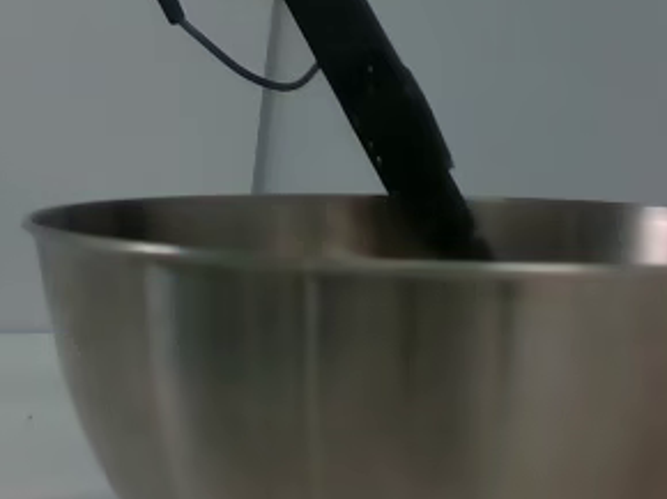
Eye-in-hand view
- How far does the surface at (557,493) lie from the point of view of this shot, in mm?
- around 301 millimeters
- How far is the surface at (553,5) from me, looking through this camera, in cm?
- around 81.9 centimeters
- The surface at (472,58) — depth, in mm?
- around 871 millimeters
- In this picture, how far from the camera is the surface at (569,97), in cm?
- around 81.2 centimeters
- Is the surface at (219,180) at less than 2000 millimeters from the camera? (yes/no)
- yes
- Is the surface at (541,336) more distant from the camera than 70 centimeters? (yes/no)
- no
